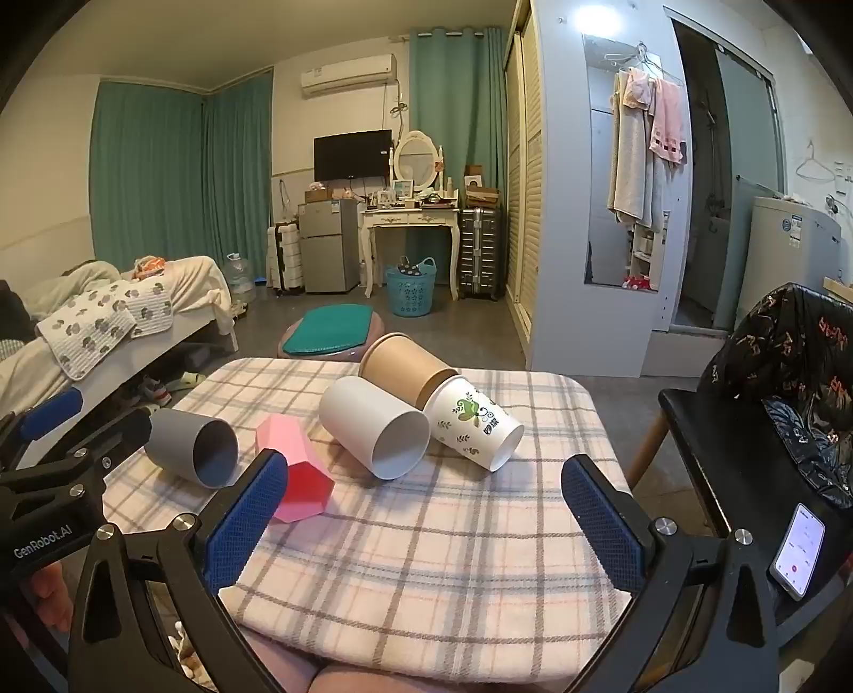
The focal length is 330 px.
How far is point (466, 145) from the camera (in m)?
2.324
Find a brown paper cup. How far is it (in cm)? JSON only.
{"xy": [395, 364], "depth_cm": 35.2}
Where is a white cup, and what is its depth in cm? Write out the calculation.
Position in the image: (401, 443)
Opposite edges: (333, 383), (417, 461)
Size in the image = √((417 - 333)² + (461 - 383)²) = 115 px
True size ≈ 11.4 cm
Distance from the camera = focal length · true size / size in the image = 330 · 11.4 / 115 = 32.7 cm
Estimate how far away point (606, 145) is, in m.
1.001
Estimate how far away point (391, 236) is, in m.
2.641
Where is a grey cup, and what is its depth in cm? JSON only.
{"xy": [200, 462], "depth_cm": 28.1}
